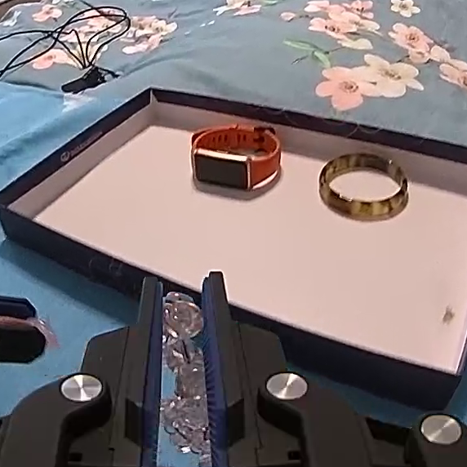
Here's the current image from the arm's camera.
**Question:** Does the orange-strapped watch fit in 1.4 inches of space side to side?
A: No B: Yes
**Answer:** A

**Question:** Along the viewing direction, how far away is the orange-strapped watch?
A: 13.3 inches B: 47.0 inches C: 25.0 inches
**Answer:** A

